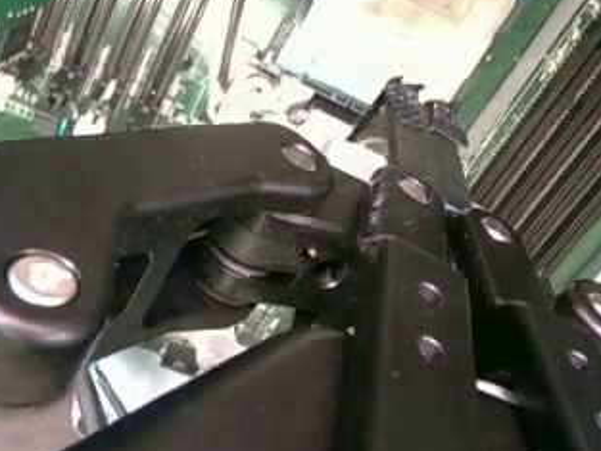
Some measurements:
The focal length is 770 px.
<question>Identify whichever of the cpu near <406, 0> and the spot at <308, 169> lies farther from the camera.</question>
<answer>cpu near <406, 0></answer>
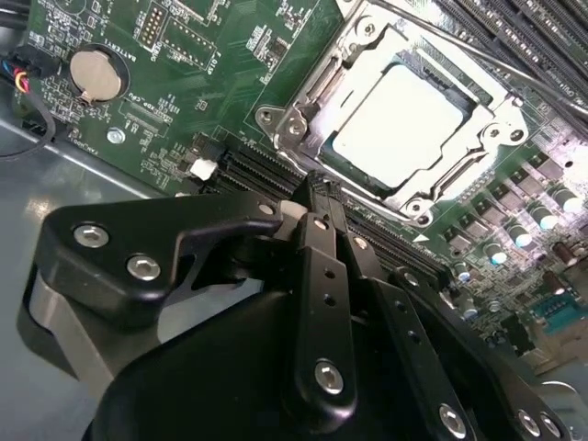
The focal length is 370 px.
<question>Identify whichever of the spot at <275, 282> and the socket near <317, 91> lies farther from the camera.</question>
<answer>socket near <317, 91></answer>
